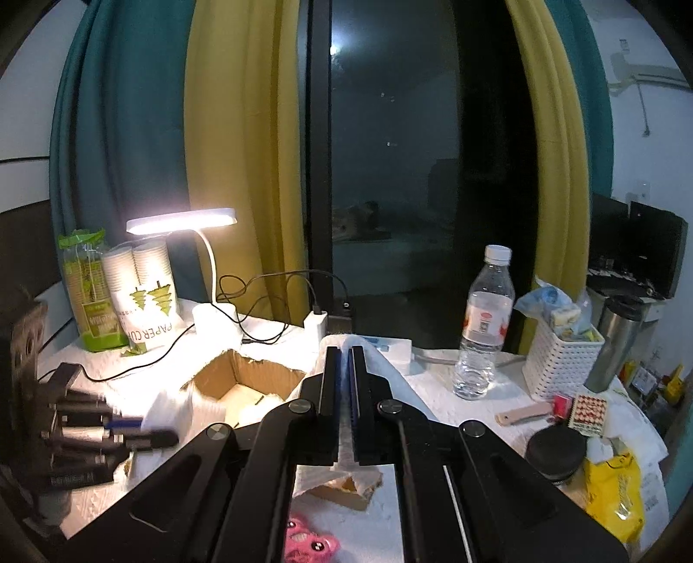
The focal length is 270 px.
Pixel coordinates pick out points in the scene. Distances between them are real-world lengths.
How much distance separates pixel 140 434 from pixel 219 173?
0.530 meters

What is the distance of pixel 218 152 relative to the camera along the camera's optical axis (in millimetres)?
485

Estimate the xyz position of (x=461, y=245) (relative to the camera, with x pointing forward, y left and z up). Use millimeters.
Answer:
(815, -393, 126)

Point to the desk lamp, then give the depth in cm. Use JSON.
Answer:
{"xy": [190, 225], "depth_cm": 30.4}

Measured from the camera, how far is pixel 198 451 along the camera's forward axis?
0.053m

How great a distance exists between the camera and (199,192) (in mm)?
526

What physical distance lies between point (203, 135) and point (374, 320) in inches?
30.28

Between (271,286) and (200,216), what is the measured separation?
41.7 cm

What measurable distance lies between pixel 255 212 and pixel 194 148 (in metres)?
0.222

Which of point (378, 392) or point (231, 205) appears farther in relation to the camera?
point (231, 205)

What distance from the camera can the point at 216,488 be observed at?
0.151 feet

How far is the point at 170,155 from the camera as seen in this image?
52.3cm

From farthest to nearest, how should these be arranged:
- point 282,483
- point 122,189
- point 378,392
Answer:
point 122,189
point 378,392
point 282,483

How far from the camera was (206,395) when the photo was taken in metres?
0.320

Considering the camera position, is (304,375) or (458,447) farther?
(304,375)

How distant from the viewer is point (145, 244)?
0.391 m

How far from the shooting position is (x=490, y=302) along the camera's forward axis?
0.951ft

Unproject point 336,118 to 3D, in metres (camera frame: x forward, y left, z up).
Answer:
(0.691, 0.018, 0.494)

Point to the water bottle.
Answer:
[483,324]
